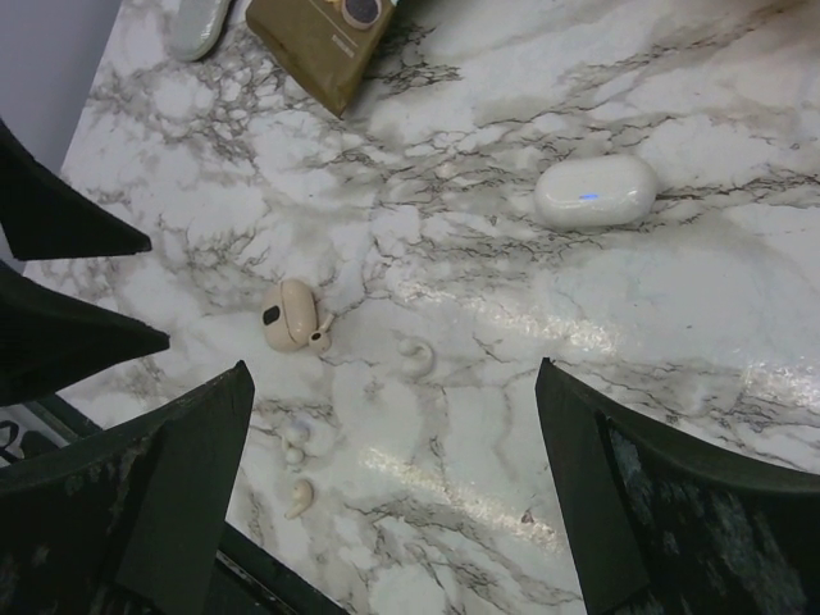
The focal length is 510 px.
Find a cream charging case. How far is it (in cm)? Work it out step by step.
Position in the image: (605, 191)
Endpoints: (534, 197), (657, 186)
Apparent size = √((657 - 534)² + (197 - 186)²) = 123 px
True size ≈ 6.6 cm
Depth = focal length × true size / apparent size = 510 × 6.6 / 123 = 27.4 cm
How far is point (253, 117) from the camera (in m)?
0.476
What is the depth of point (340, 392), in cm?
36.5
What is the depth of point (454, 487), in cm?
31.0
